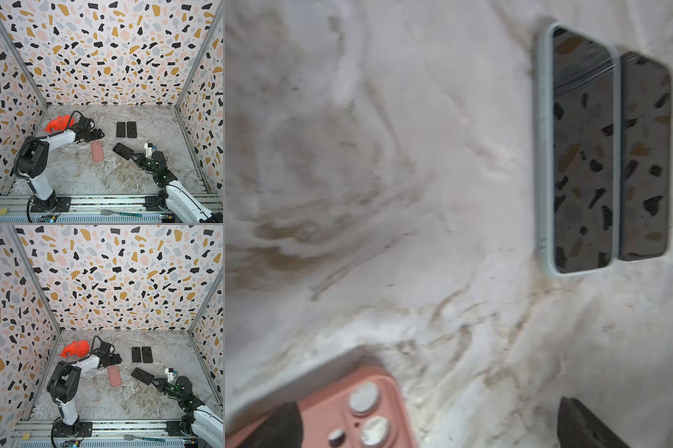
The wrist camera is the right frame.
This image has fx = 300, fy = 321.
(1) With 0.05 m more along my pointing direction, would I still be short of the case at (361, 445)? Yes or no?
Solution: No.
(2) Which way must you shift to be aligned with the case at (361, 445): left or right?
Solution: Left.
